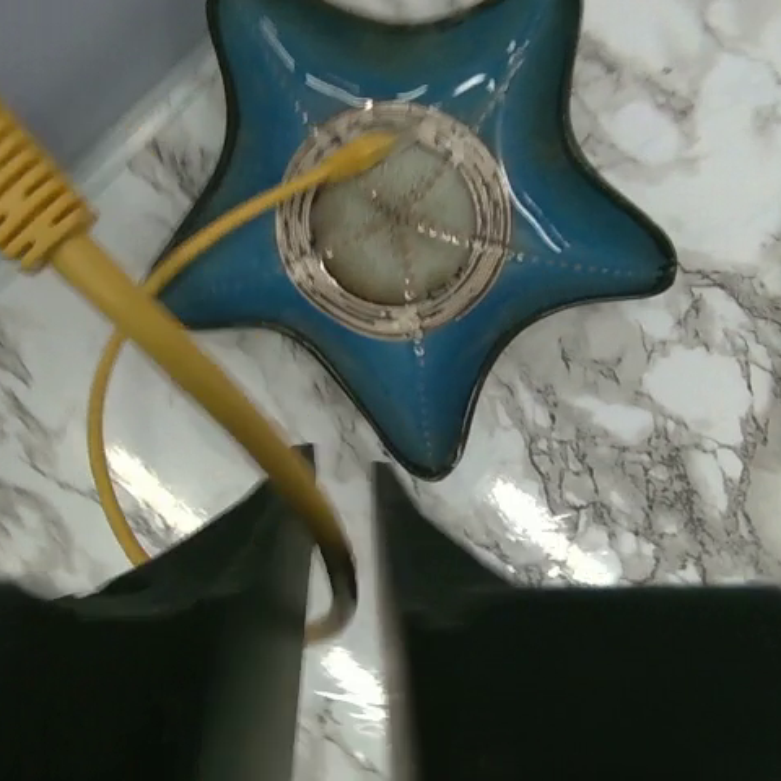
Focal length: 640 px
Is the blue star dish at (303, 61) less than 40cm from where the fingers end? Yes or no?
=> Yes
